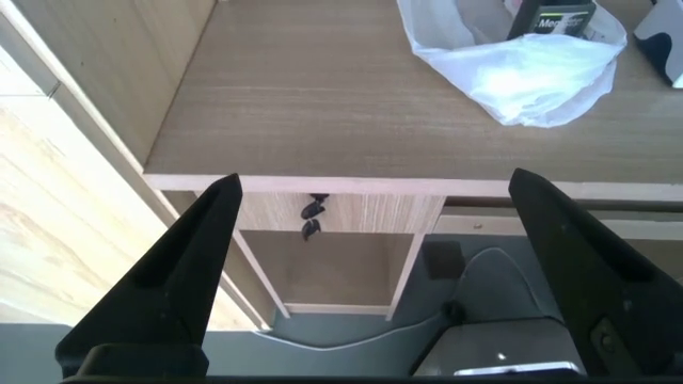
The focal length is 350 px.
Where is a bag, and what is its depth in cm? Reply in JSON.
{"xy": [537, 78], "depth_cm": 35.3}
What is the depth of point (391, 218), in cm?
45.8
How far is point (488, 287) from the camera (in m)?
1.006
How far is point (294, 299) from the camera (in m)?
0.892
